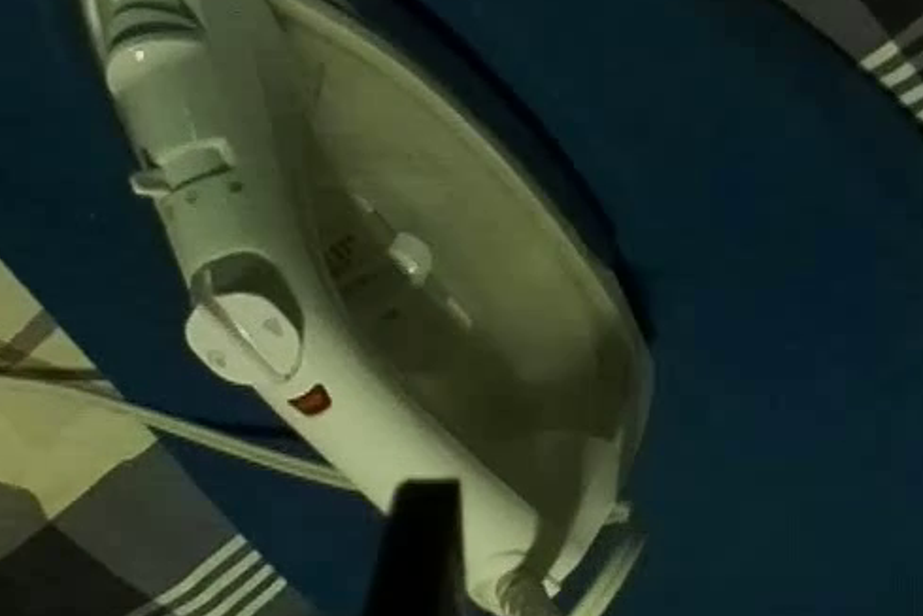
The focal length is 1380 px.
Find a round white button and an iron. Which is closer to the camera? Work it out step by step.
Round white button: pixel (248, 341), depth ≈ 35.8 cm
Iron: pixel (499, 335), depth ≈ 46.0 cm
Depths: 35.8 < 46.0
Closer to the camera: round white button
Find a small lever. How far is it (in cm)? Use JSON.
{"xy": [185, 169], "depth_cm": 36.7}
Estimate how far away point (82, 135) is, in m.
0.466
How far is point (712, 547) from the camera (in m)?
0.618
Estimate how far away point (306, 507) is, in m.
0.588
